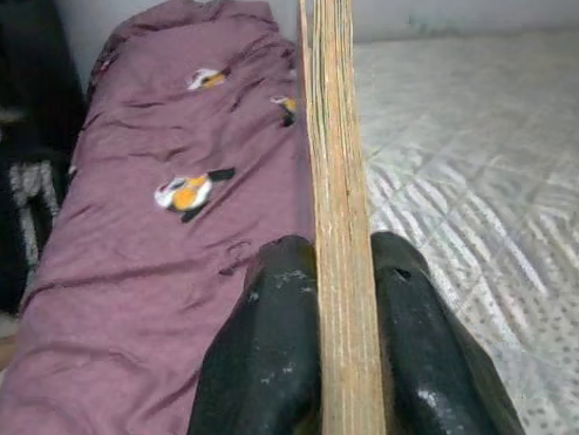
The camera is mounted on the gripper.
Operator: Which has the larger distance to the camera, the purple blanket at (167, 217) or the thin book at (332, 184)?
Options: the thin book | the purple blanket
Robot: the purple blanket
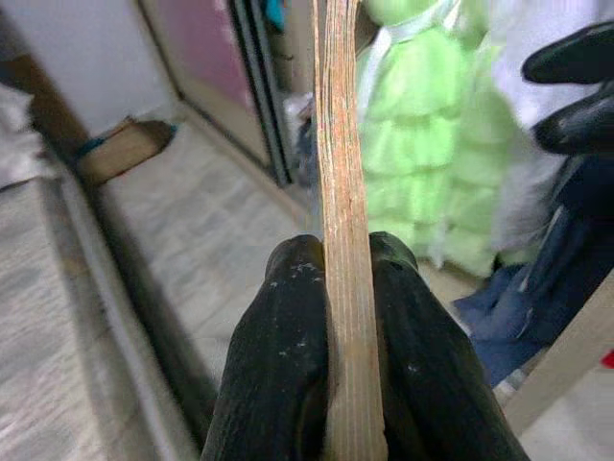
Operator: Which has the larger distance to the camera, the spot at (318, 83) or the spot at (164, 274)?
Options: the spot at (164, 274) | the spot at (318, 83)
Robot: the spot at (164, 274)
